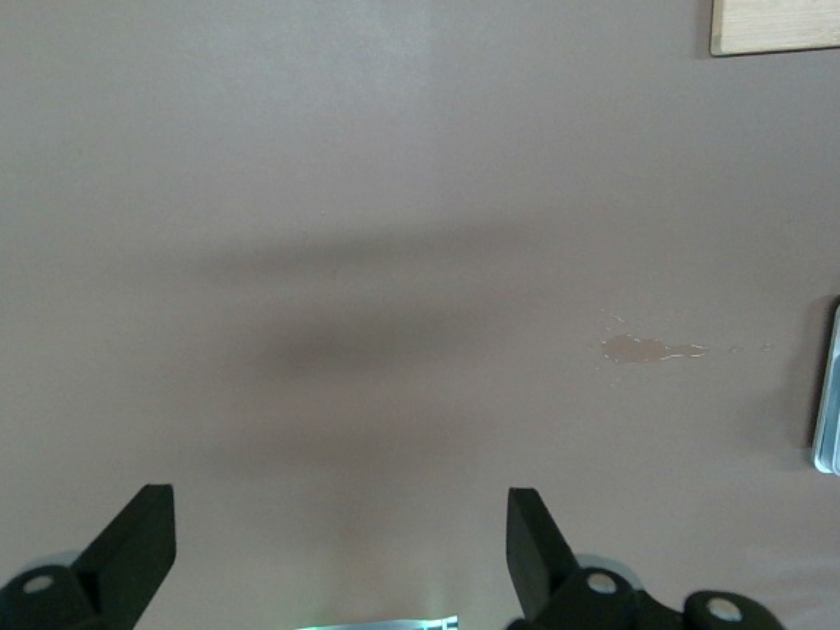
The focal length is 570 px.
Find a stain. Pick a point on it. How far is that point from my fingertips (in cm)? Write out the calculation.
Where the fingertips would meet: pixel (343, 500), depth ≈ 16.4 cm
Stain: pixel (625, 349), depth ≈ 58.1 cm
Ahead = object depth - fingertip depth = 58.1 - 16.4 = 41.7 cm
Right of the fingertips ≈ 26.5 cm
Down from the fingertips ≈ 0.3 cm
Distance = sqrt(ahead^2 + right^2 + down^2) = sqrt(41.7^2 + 26.5^2 + 0.3^2) = 49.4 cm
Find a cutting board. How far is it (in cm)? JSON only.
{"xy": [770, 8], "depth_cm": 49.0}
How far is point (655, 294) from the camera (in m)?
0.565
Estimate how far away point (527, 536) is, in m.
0.127
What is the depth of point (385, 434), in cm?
59.5
